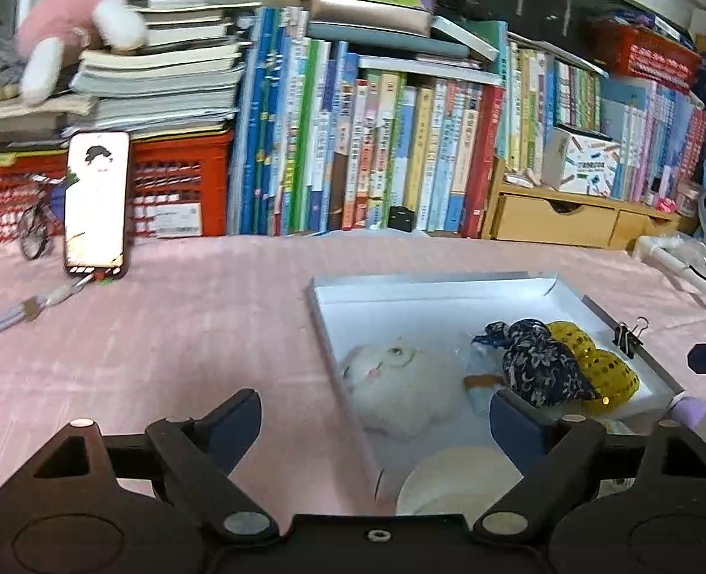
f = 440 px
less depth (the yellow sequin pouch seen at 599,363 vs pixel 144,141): yellow sequin pouch seen at 599,363
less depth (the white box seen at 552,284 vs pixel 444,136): white box seen at 552,284
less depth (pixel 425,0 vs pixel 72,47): pixel 72,47
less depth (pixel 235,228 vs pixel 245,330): pixel 245,330
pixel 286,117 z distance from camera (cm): 50.2
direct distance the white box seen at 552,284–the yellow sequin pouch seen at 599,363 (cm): 17.4
